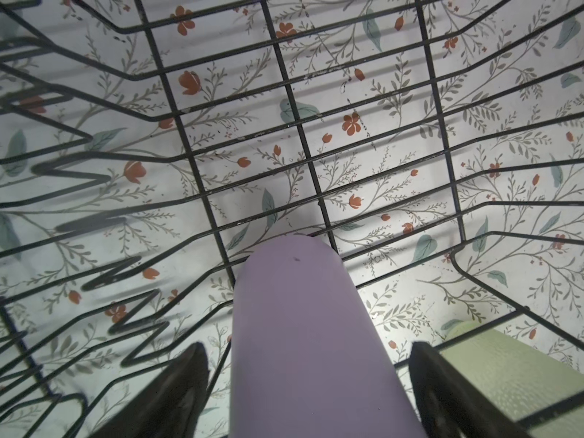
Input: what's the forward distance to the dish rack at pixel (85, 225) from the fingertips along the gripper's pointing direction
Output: 0.102 meters
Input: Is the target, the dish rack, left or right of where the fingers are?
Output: left
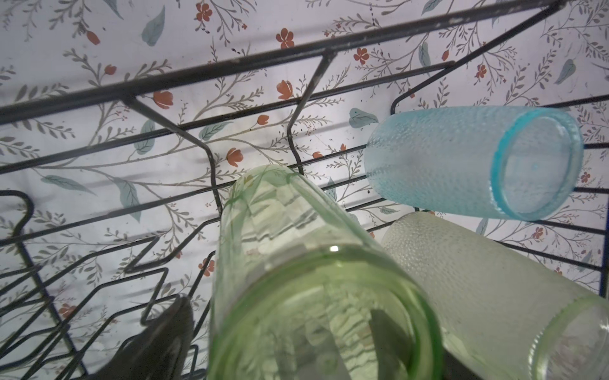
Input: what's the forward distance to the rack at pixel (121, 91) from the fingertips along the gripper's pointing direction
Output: 0.023 meters
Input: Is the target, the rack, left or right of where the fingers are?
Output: left
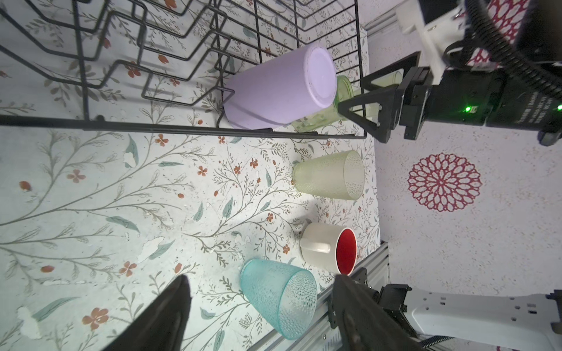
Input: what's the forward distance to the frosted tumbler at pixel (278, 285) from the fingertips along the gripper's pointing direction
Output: 0.096 meters
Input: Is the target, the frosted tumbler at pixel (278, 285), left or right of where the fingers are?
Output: right
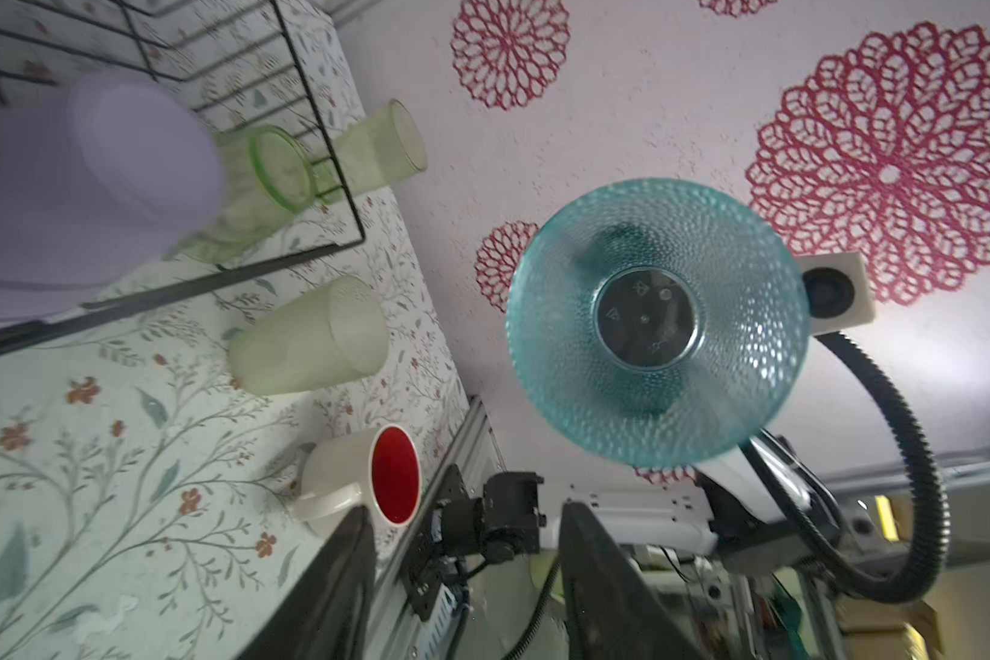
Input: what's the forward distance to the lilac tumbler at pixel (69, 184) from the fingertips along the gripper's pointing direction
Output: 0.086 meters
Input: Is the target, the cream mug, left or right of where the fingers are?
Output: left
